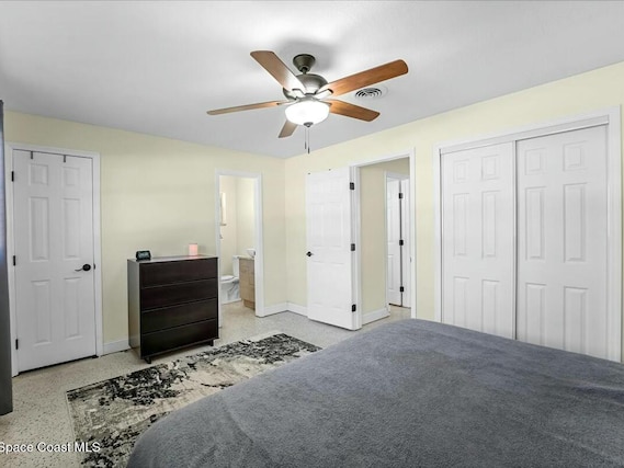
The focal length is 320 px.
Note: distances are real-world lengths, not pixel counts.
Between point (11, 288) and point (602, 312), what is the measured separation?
16.0 ft

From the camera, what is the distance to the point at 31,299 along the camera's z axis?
2.96 meters

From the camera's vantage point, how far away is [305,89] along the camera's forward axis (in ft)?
7.04

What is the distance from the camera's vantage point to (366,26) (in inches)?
71.5

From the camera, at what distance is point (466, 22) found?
182cm

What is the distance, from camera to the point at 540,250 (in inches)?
106

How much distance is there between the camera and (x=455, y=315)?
317cm

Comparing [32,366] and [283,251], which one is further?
[283,251]

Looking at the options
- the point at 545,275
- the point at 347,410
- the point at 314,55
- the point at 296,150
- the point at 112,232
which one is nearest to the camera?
the point at 347,410

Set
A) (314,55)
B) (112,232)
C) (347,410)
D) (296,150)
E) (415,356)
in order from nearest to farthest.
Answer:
(347,410) → (415,356) → (314,55) → (112,232) → (296,150)

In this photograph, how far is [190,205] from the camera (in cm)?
400

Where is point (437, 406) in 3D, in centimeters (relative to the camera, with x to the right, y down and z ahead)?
(46, 64, 121)

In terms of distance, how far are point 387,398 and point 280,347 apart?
2384mm

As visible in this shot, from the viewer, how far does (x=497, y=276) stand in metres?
2.92

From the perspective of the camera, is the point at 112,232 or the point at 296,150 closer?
the point at 112,232

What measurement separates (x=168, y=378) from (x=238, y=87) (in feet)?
8.23

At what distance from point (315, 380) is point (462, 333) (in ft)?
3.63

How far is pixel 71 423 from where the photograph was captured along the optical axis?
7.00 feet

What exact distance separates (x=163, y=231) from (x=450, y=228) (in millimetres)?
3169

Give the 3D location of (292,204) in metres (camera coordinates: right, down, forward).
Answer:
(-0.31, -0.46, 4.98)

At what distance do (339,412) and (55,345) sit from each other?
3265 millimetres

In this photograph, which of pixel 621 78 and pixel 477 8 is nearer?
pixel 477 8

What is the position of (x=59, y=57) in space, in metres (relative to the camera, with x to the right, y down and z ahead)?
(-1.60, -1.12, 1.99)
